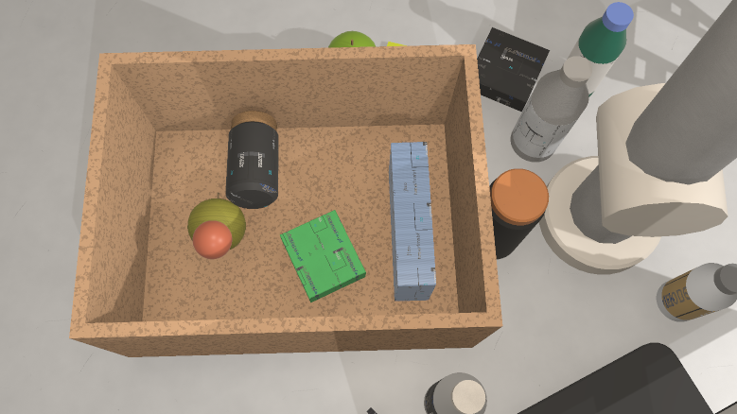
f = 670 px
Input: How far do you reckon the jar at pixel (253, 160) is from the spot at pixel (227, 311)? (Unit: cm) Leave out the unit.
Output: 18.3
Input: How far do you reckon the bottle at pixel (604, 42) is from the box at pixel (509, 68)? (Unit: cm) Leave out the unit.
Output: 13.3
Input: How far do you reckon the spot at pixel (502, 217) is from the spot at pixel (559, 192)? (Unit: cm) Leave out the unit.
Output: 16.1
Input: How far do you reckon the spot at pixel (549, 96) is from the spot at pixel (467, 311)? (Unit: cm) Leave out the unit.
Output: 24.9
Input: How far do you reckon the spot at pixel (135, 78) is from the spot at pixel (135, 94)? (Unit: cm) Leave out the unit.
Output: 3.8
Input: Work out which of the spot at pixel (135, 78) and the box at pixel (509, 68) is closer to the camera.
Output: spot at pixel (135, 78)
